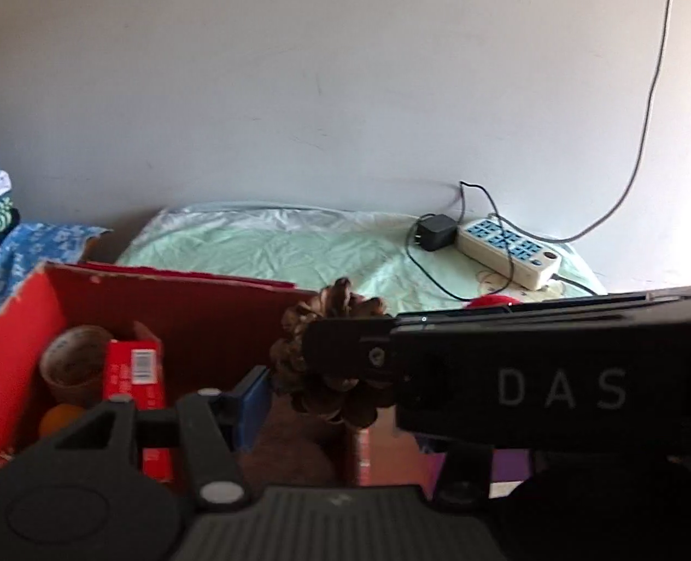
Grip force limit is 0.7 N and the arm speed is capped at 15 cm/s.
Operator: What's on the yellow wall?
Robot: The wall is pale grey, not yellow.
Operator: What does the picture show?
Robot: A black gripper holds a pine cone by a red open box, with a power strip on a pale green cloth behind.
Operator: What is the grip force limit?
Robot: The grip force limit is 0.7 N.
Operator: Tell me the distance between the camera and the white power strip located at x=509, y=251. [centimetres] Round it. Format: JSON
Robot: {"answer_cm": 59}
Operator: depth check: the red packet located at x=135, y=376 beyond the black adapter located at x=435, y=231? Format: JSON
Robot: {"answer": false}
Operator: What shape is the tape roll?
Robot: Round, like a ring.
